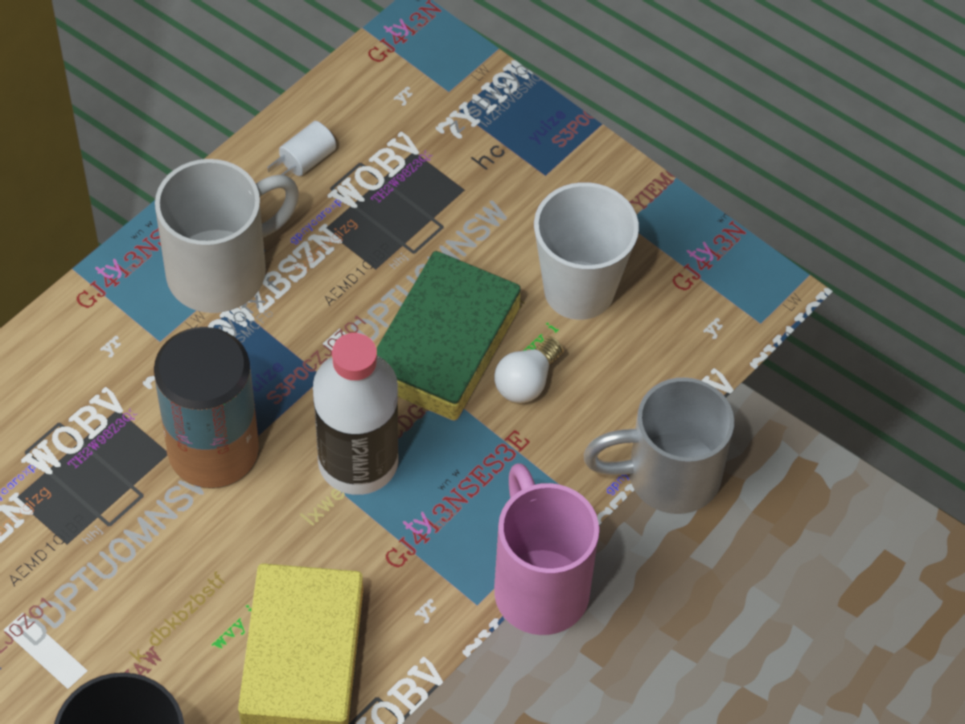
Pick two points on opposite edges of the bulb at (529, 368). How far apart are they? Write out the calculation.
Real size ≈ 3.2 cm
Endpoints: (521, 351), (541, 391)
Apparent size = √((541 − 521)² + (391 − 351)²) = 45 px
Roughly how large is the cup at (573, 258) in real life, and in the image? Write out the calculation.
Real size ≈ 10.2 cm
Endpoints: (554, 309), (602, 185)
Apparent size = √((602 − 554)² + (309 − 185)²) = 133 px
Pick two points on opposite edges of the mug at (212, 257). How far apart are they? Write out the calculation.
Real size ≈ 11.5 cm
Endpoints: (200, 310), (234, 165)
Apparent size = √((234 − 200)² + (310 − 165)²) = 149 px
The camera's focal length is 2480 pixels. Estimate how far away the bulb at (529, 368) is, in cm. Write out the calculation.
Depth = focal length × real size ÷ apparent size = 2480 × 3.2 ÷ 45 = 176.4 cm
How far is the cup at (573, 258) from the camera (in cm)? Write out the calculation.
Depth = focal length × real size ÷ apparent size = 2480 × 10.2 ÷ 133 = 190.2 cm
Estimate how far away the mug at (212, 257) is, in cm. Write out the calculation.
Depth = focal length × real size ÷ apparent size = 2480 × 11.5 ÷ 149 = 191.4 cm
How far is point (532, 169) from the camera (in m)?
1.940
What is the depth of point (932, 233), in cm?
270.4
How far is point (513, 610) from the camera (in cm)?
171.7
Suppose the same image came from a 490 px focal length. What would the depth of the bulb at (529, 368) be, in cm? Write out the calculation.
Depth = focal length × real size ÷ apparent size = 490 × 3.2 ÷ 45 = 34.8 cm
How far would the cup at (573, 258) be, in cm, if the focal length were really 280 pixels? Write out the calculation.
Depth = focal length × real size ÷ apparent size = 280 × 10.2 ÷ 133 = 21.5 cm
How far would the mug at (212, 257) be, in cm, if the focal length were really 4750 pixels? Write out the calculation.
Depth = focal length × real size ÷ apparent size = 4750 × 11.5 ÷ 149 = 366.6 cm
